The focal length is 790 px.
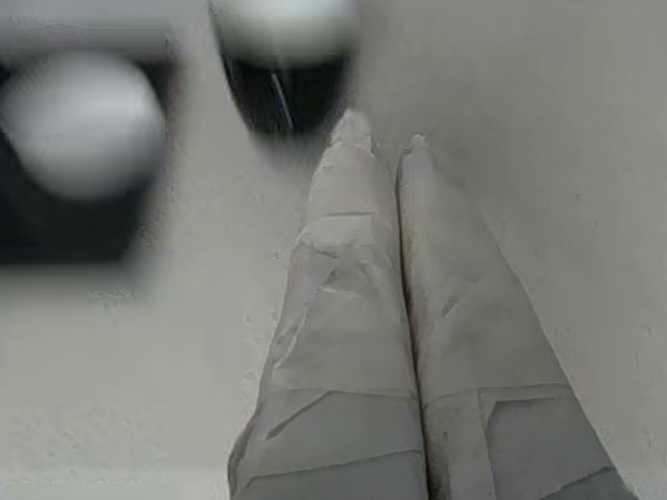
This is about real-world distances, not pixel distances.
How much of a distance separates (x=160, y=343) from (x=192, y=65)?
0.789ft

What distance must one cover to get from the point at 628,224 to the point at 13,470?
1.189ft

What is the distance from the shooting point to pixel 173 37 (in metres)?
0.589

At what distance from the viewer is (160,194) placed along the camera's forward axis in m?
0.474

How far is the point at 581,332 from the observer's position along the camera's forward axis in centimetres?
41.4

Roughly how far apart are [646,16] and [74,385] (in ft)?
1.690

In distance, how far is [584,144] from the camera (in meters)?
0.515

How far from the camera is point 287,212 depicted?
1.524ft

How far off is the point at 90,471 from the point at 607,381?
25.7 centimetres

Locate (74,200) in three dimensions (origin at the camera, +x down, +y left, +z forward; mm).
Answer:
(-31, 158, 472)

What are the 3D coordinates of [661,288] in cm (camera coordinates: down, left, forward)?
(2.2, -18.3, 43.5)

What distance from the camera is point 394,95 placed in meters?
0.548

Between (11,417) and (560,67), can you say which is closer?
(11,417)

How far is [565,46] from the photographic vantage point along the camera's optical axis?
591 millimetres

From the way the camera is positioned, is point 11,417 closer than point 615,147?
Yes

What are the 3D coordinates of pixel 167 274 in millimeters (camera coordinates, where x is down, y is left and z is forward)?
(13, 93, 436)

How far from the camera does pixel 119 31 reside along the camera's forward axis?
0.599 meters

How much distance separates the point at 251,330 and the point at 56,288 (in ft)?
0.371

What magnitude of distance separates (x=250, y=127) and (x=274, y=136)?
0.67 inches

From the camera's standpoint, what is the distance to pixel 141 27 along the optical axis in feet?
1.979
